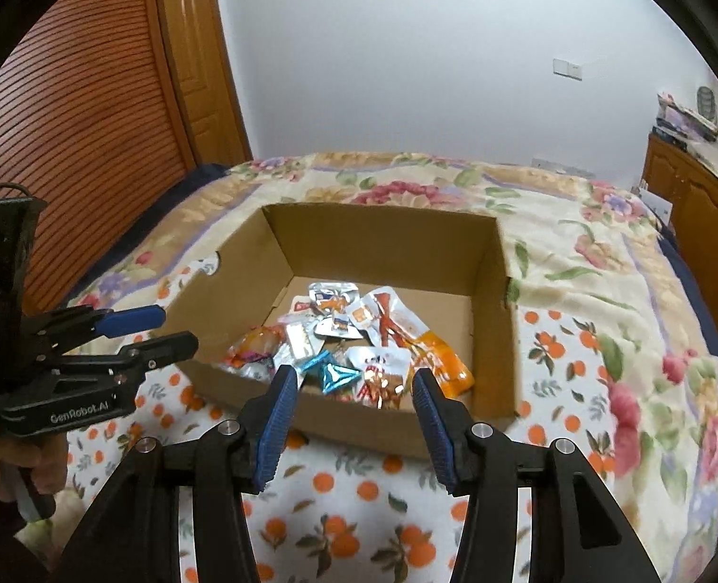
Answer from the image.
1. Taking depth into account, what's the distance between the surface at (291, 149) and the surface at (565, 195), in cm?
164.1 cm
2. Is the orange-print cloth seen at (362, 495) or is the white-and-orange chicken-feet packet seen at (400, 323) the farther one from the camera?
The white-and-orange chicken-feet packet
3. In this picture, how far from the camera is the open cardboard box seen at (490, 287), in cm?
28.4 cm
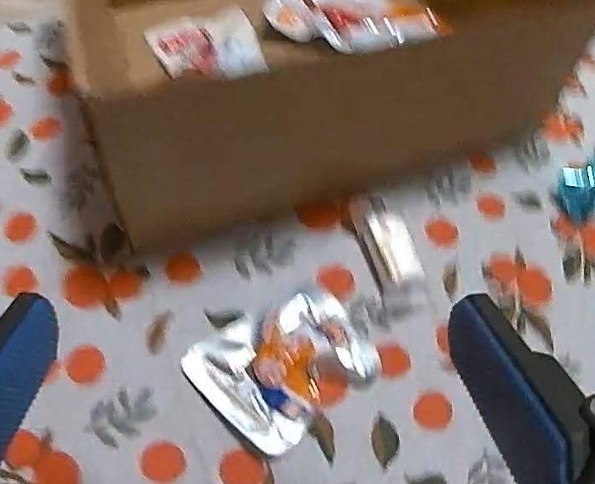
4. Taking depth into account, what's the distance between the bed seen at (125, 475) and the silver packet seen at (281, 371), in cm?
8.9 cm
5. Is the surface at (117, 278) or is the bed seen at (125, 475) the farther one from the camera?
The surface at (117, 278)
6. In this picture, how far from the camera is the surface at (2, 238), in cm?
26.8 cm
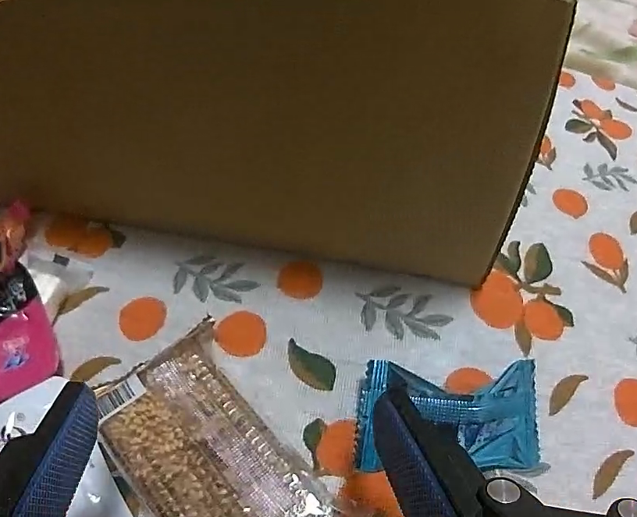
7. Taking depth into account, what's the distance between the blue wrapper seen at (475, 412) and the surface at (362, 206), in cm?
8.0 cm
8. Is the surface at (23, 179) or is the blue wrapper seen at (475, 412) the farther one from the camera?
The surface at (23, 179)
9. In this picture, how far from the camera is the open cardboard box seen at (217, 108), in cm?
14.6 cm
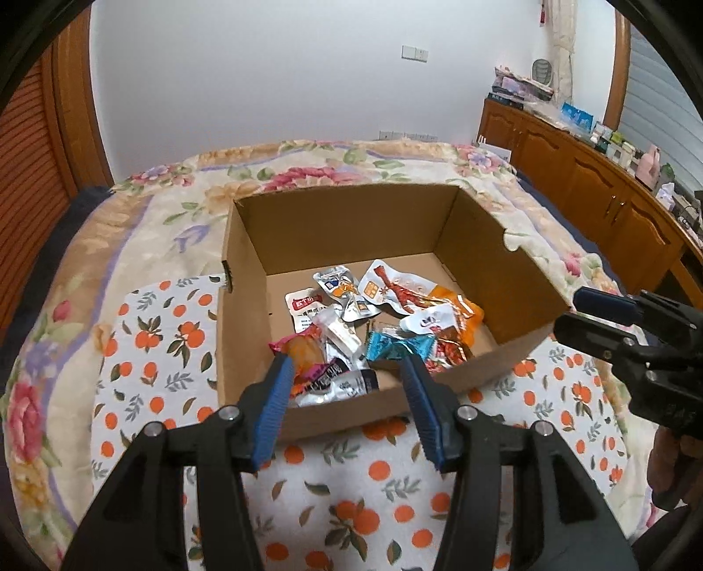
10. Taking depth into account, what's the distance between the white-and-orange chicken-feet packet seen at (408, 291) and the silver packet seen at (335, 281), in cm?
9.3 cm
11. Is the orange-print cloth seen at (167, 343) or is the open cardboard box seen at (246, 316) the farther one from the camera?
The orange-print cloth
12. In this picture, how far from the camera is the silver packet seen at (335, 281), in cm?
33.2 cm
